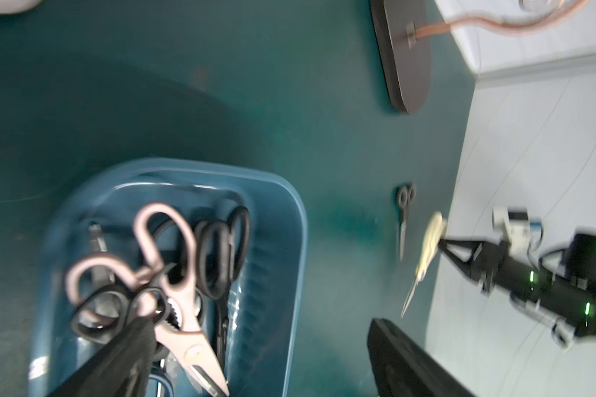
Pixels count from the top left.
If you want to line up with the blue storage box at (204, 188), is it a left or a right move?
Measured against the claw, the blue storage box at (204, 188) lies left.
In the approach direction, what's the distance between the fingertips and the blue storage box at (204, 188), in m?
The along-axis distance from the fingertips to the blue storage box at (204, 188) works out to 0.12 m.
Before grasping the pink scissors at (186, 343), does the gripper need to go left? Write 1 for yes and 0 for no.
1
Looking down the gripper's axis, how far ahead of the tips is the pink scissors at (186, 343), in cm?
The along-axis distance from the fingertips to the pink scissors at (186, 343) works out to 6 cm.
